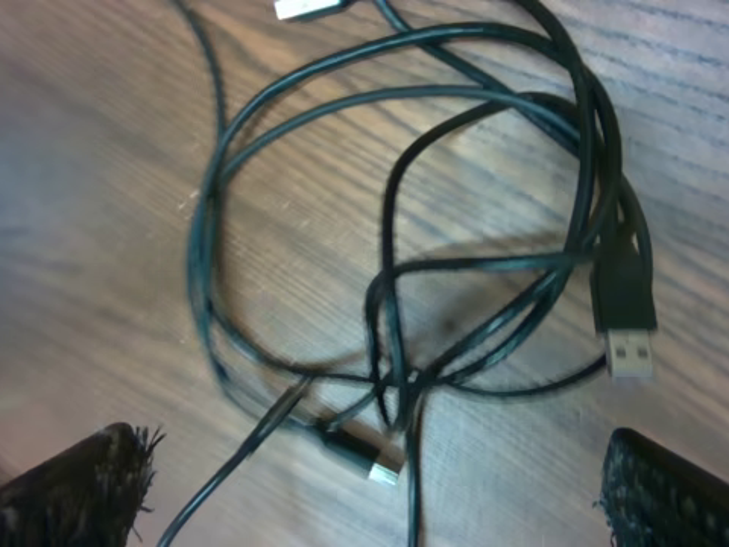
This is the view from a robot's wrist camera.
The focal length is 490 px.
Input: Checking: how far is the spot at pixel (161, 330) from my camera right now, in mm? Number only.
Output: 280
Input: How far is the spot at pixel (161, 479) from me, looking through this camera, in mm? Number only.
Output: 303
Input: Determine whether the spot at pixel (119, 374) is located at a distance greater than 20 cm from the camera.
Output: Yes
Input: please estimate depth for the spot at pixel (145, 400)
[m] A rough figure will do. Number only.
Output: 0.29
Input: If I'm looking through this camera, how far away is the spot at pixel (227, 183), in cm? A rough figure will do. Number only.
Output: 24
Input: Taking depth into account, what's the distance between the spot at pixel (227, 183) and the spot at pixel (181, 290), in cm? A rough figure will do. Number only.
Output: 7
